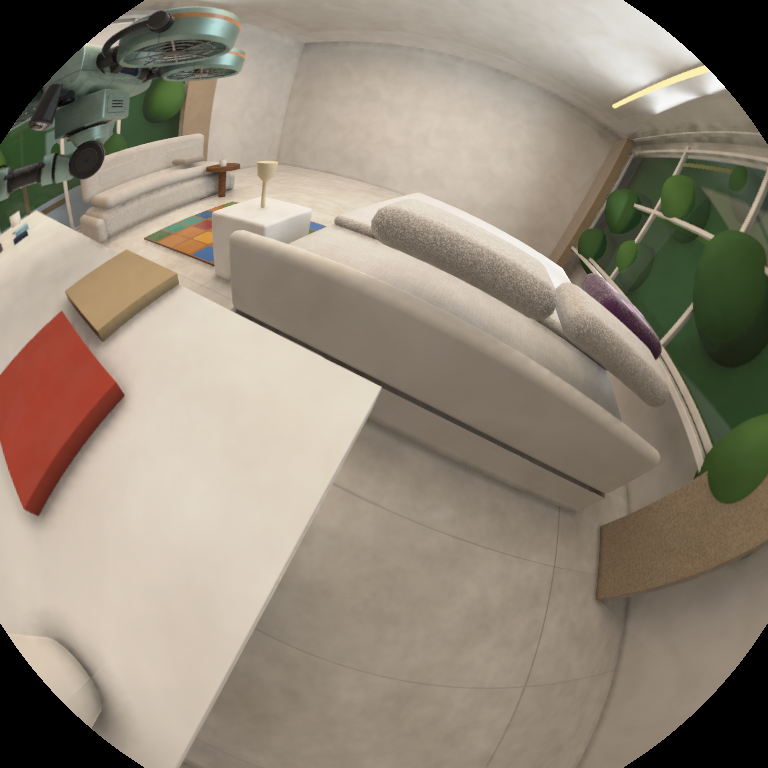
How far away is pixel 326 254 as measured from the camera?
3.396ft

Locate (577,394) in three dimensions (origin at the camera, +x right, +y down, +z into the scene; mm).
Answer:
(614, 33, 715)

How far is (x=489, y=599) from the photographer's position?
766 millimetres

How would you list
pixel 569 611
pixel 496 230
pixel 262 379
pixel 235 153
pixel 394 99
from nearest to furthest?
pixel 262 379 → pixel 569 611 → pixel 496 230 → pixel 394 99 → pixel 235 153

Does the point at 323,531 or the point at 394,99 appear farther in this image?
the point at 394,99

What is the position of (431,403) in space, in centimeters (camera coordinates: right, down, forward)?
(16.7, 6.9, 94.8)

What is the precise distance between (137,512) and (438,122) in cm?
555.4

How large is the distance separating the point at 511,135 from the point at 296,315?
4937 mm

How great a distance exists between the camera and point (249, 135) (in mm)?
3206

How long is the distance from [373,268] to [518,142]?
4.55 metres

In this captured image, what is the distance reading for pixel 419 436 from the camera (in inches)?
43.22

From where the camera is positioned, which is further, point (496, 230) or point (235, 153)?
point (235, 153)

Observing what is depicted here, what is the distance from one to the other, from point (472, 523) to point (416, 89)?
5.88 metres

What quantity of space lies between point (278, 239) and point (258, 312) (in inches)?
24.27

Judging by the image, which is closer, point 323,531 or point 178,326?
point 178,326

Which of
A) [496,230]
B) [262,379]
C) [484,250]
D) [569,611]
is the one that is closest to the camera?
[262,379]

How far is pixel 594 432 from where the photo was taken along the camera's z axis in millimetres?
743

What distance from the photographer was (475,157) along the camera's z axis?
333.5 cm

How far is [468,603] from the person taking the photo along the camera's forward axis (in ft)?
2.45

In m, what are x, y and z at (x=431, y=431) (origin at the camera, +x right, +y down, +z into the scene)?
(0.186, 0.186, 1.047)

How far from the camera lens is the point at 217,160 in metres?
3.04

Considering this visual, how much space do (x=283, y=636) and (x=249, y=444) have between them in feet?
2.65

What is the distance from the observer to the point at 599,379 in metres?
1.12
